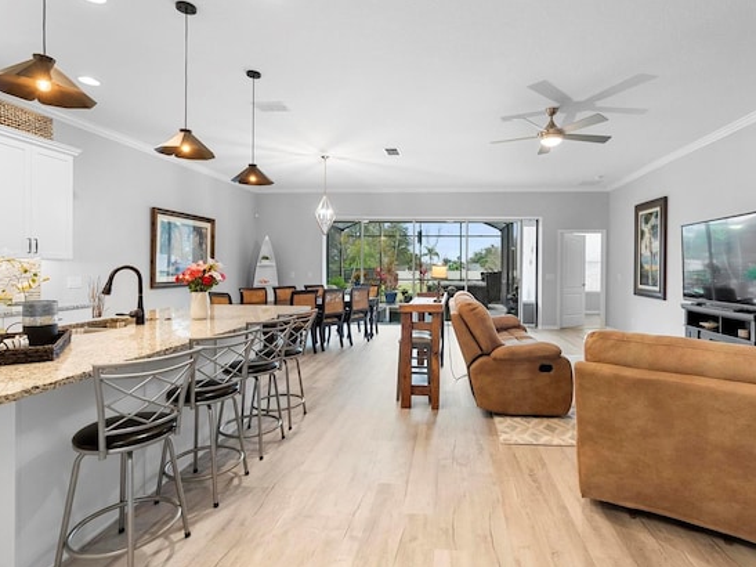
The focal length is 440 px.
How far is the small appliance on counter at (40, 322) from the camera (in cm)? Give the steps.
Opposite edges: (40, 299), (40, 346)
Actual size: about 20.5 cm
Apparent size = 346 - 299 = 47 px
Depth = focal length * actual size / apparent size = 440 * 20.5 / 47 = 191.9 cm
